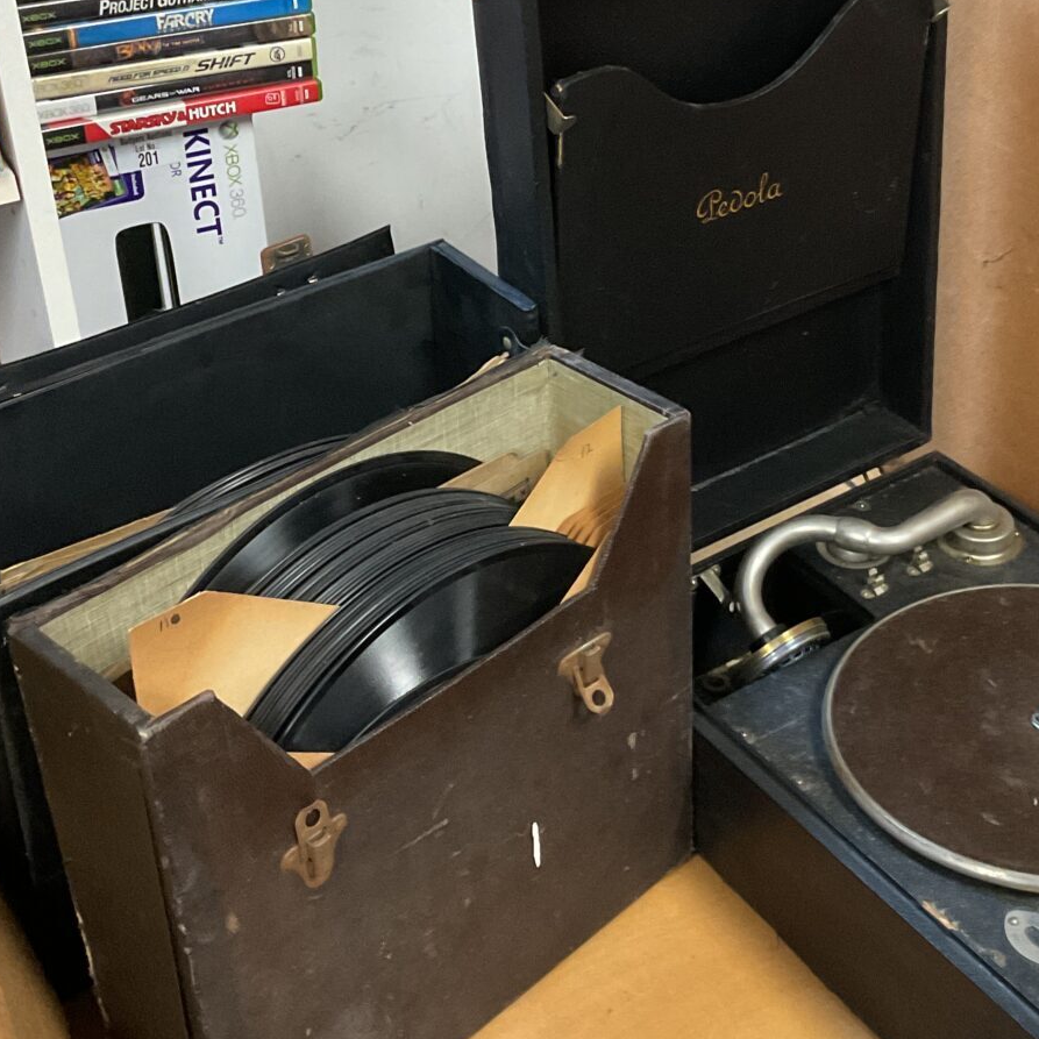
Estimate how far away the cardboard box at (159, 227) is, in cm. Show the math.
Edges: (62, 244), (262, 205)
Actual size ~ 14.6 cm
Apparent size = sqrt((262 - 62)**2 + (244 - 205)**2) = 204 px
Focal length ~ 1690 px
Distance = focal length * actual size / apparent size = 1690 * 14.6 / 204 = 121.0 cm
